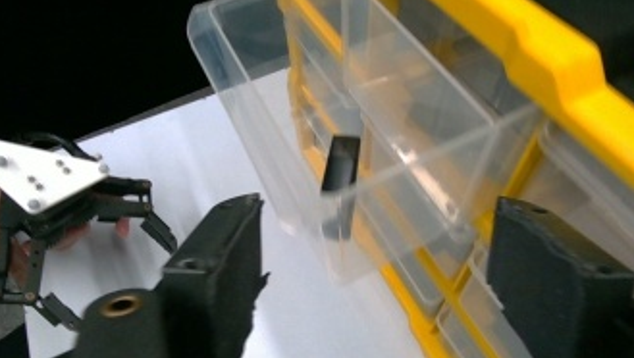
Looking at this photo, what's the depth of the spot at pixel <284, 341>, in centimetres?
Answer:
Approx. 38.8 cm
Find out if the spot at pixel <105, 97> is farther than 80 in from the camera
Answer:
No
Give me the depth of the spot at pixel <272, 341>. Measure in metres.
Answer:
Approx. 0.389 m
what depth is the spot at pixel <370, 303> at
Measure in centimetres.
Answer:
Approx. 40.4 cm
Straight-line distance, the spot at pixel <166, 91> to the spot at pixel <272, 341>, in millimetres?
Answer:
Approx. 1170 mm
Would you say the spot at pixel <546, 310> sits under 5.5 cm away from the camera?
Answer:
No
